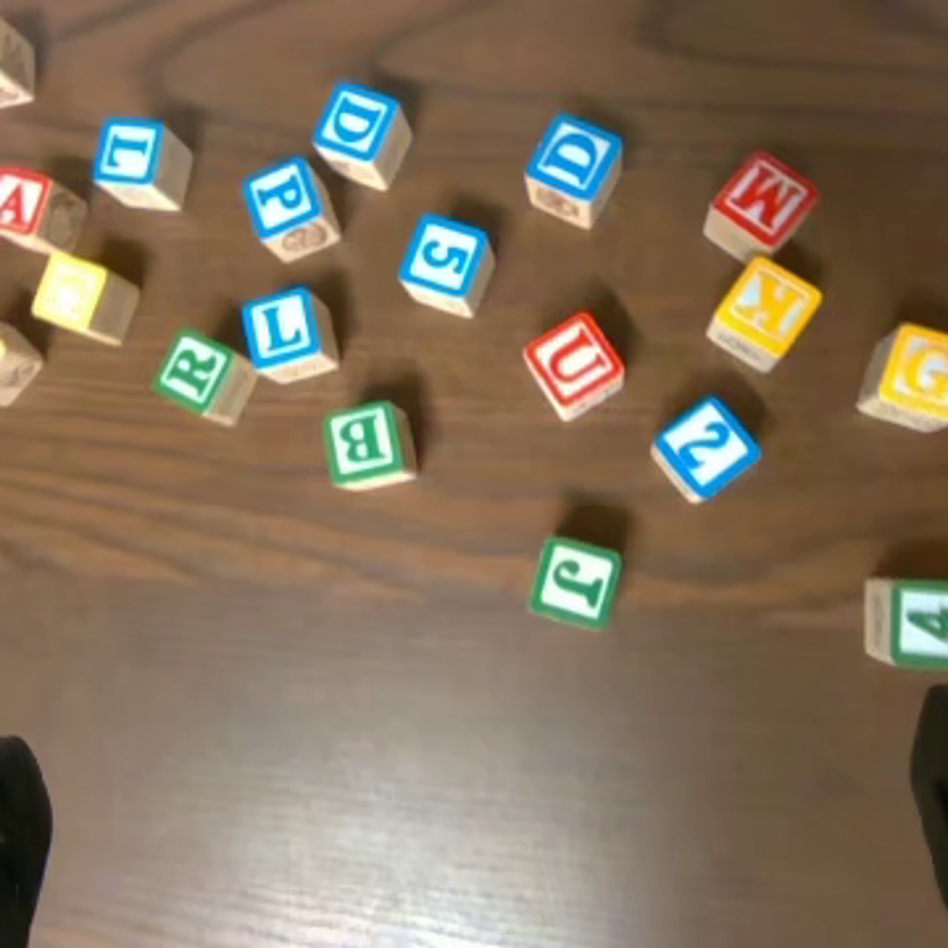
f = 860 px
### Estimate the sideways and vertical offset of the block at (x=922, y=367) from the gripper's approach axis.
Right 17.4 cm and down 2.5 cm.

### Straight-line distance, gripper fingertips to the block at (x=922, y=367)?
29.2 cm.

